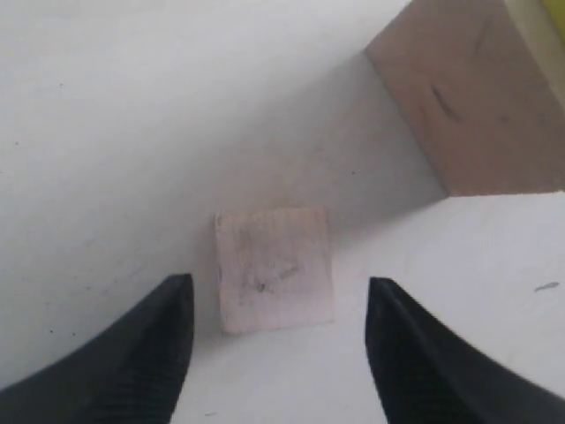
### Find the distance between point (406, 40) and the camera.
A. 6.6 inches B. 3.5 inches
A.

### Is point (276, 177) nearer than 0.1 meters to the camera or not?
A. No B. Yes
A.

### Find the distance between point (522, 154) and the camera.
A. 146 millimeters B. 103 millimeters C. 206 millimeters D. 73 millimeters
A.

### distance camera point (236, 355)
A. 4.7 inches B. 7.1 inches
B.

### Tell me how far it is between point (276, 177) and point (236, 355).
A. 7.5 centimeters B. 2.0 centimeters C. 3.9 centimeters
A.

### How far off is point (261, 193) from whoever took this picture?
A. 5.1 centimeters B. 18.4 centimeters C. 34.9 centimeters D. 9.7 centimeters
B.

